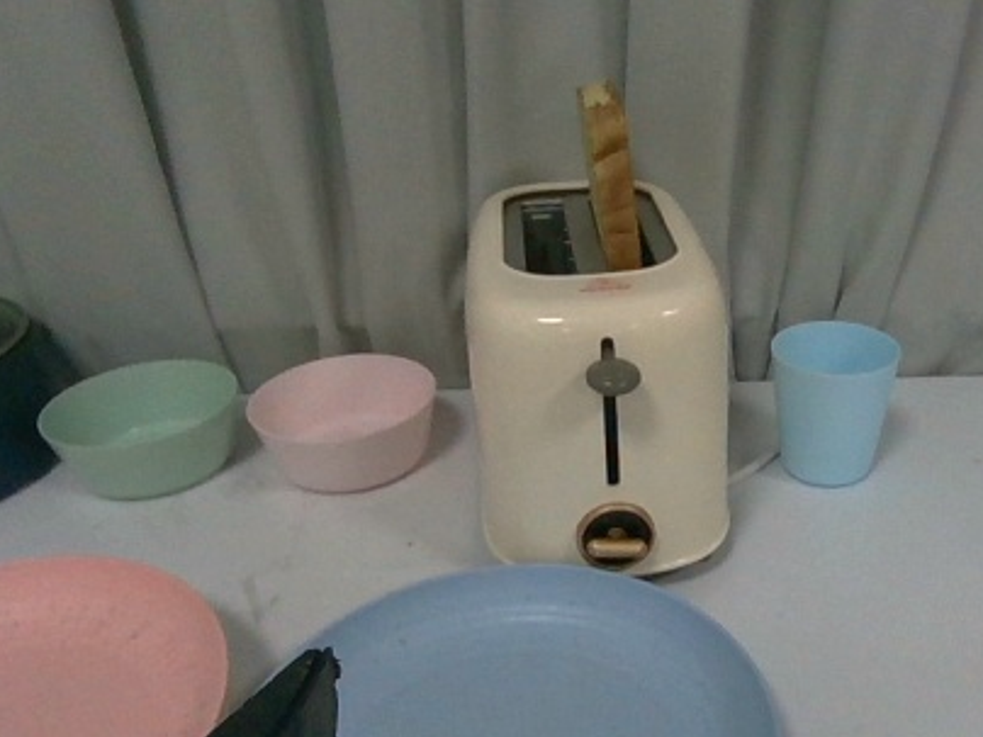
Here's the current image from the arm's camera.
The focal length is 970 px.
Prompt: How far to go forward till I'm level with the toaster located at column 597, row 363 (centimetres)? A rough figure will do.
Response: approximately 32cm

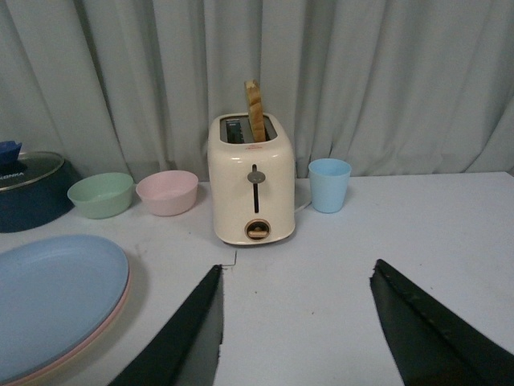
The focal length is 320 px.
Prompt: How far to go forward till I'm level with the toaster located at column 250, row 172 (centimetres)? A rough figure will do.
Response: approximately 32cm

